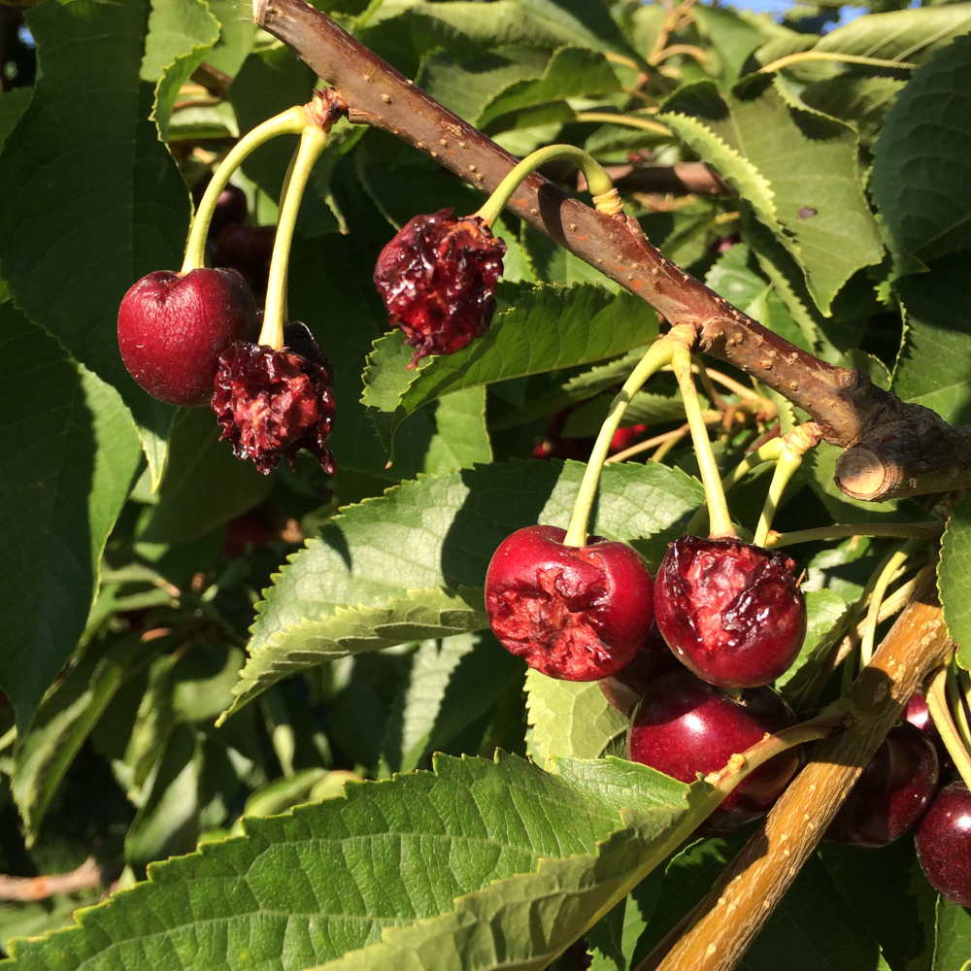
The estimated width of the dark red cherry near 711,740 is twenty-three millimetres.
The green stem near 286,235 is at a depth of two hundred millimetres.
Measured across, the bird damaged cherry near 569,602 comes to twenty-four millimetres.
